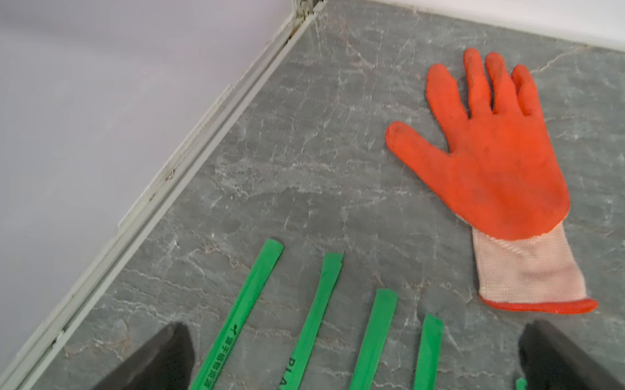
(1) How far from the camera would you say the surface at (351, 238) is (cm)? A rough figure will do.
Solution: The surface at (351, 238) sits 26cm from the camera.
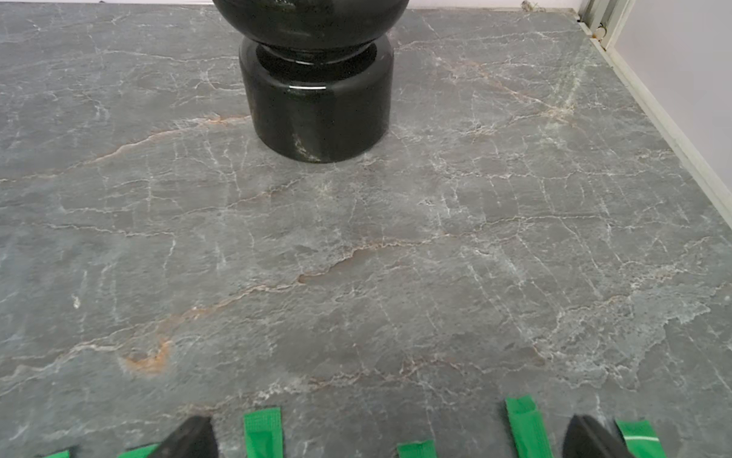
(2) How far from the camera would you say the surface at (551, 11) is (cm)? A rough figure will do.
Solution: The surface at (551, 11) sits 40cm from the camera.
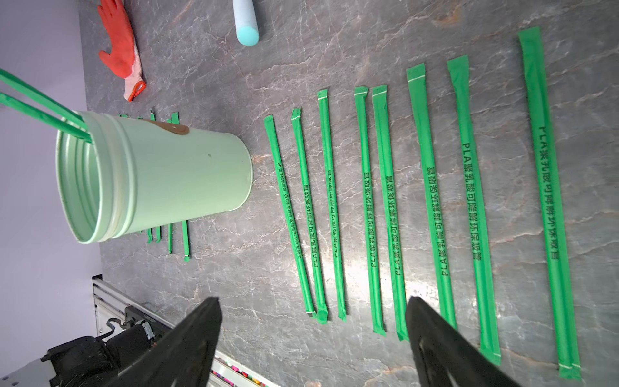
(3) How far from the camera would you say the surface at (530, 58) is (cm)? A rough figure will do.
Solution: The surface at (530, 58) sits 16cm from the camera.
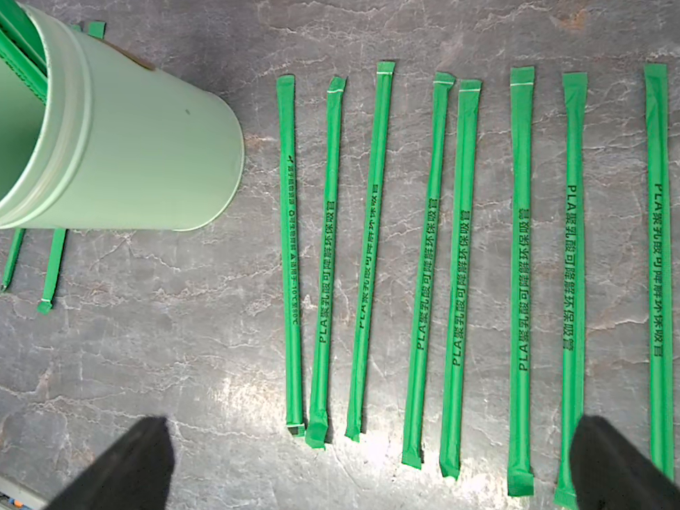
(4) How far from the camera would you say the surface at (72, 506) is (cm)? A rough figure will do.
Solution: The surface at (72, 506) sits 8cm from the camera.
